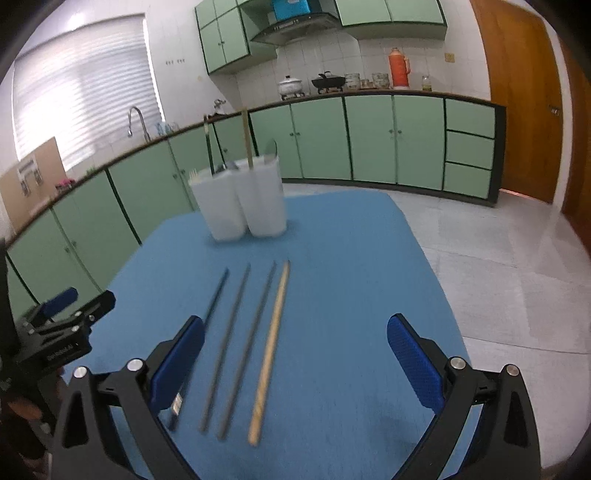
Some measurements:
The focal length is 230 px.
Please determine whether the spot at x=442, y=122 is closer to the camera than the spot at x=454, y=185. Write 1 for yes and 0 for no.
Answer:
1
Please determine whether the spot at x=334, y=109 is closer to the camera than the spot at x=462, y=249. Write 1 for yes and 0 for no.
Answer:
0
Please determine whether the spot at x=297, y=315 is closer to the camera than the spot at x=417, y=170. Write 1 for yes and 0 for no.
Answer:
1
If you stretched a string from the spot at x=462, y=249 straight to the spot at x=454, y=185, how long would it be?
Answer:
0.65 m
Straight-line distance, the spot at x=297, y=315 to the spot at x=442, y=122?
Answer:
1.62 m
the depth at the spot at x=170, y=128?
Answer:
1.71 m
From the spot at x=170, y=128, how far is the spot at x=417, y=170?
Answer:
2.20 m
